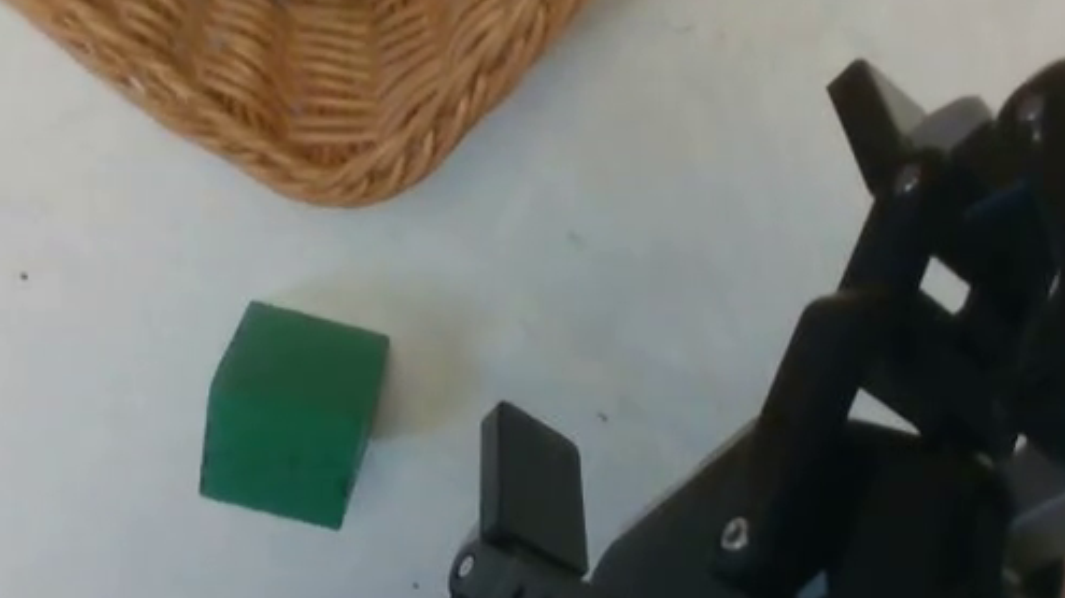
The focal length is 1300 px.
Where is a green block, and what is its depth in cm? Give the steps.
Location: (295, 386)
Edge pixels: (265, 511), (313, 317)
Span in pixels = sqrt((313 - 265)^2 + (511 - 317)^2) = 200 px
Real span: about 6.7 cm
Depth = focal length * real span / span in pixels = 1300 * 6.7 / 200 = 43.5 cm
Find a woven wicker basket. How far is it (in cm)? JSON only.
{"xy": [338, 84], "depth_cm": 35.5}
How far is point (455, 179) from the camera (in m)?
0.41
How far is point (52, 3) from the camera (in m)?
0.32
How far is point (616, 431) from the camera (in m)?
0.46
